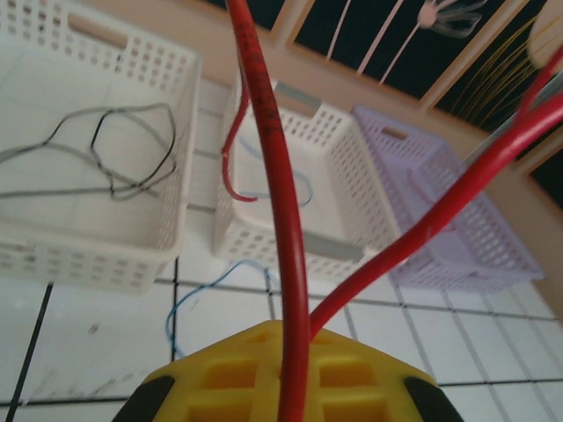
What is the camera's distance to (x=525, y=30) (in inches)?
25.19

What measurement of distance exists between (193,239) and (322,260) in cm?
13.9

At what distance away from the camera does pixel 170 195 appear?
34.1cm

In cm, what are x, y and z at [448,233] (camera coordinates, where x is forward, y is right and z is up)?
(64.2, 31.2, -3.8)

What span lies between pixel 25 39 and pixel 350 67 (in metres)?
0.492

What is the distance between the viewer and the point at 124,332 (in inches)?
10.98

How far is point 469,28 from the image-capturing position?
0.618m

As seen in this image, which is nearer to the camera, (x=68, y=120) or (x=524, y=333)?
(x=68, y=120)

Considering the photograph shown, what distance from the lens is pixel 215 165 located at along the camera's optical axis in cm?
46.3

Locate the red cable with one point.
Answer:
(285, 220)

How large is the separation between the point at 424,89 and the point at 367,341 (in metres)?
0.538

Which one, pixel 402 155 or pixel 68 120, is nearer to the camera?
pixel 68 120

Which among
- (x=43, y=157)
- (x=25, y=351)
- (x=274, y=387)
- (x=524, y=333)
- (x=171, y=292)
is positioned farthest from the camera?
(x=524, y=333)

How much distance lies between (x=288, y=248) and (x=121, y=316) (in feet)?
0.926

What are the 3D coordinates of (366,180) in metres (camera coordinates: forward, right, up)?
(0.489, 0.122, 0.045)

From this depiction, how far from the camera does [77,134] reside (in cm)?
38.3

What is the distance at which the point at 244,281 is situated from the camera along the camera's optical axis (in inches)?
14.41

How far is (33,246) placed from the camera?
0.229 m
